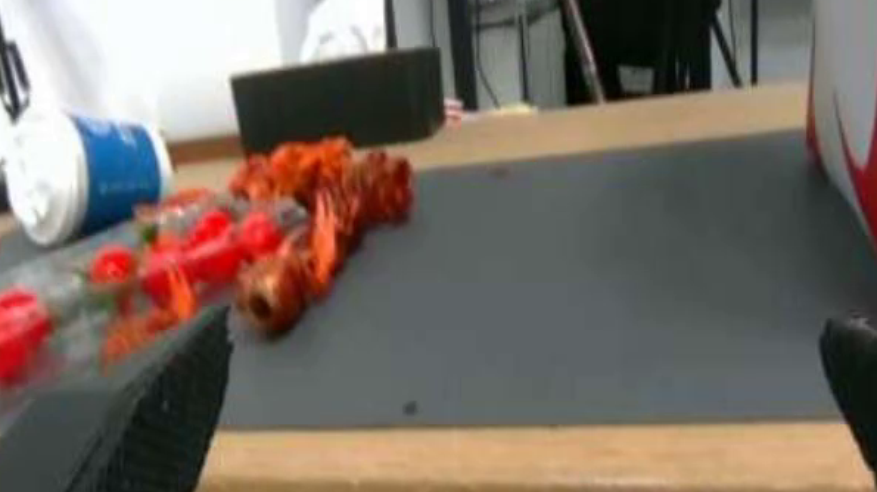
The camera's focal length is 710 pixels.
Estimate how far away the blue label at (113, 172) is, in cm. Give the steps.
True span ≈ 6.9 cm
Opposite edges: (87, 174), (158, 169)
Span in pixels = sqrt((158 - 87)^2 + (174 - 169)^2) = 71 px
Distance = focal length * true span / span in pixels = 710 * 6.9 / 71 = 69.0 cm
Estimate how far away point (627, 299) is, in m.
0.349
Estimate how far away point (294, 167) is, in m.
0.575
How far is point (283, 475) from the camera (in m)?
0.264
